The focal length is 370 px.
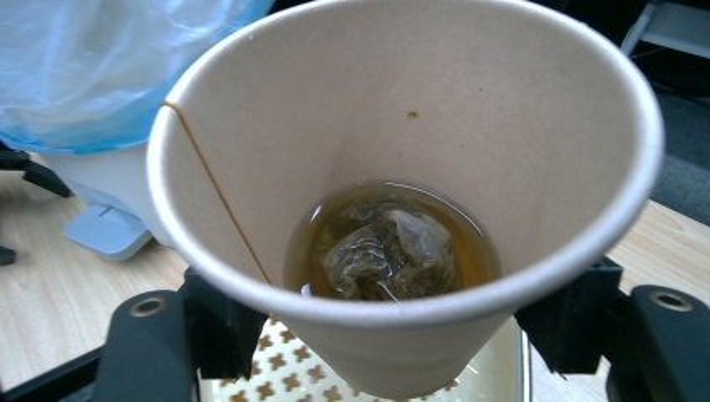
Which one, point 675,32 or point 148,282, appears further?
point 675,32

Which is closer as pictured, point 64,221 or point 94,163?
point 94,163

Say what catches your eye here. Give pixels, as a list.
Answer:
- soaked tea bag [385,252]
- cup [402,191]

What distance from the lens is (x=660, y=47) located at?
163.1 centimetres

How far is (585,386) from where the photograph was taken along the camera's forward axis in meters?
0.250

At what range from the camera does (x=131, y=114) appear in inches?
8.17

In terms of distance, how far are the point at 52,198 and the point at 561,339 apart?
18.06 inches

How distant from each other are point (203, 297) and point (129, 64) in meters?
0.177

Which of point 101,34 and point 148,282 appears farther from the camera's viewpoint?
point 148,282

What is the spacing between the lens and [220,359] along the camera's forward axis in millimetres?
72

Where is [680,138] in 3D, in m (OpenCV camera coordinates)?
(1.328, -0.254, 1.471)

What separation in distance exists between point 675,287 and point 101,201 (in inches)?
19.45

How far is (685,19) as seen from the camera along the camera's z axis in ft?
4.609

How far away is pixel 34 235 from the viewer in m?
0.337

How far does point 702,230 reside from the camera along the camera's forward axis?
1.125ft

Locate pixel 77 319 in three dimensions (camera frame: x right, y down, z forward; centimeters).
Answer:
(-21.6, 9.3, 28.2)

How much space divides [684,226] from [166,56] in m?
0.455

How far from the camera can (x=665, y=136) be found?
4.845ft
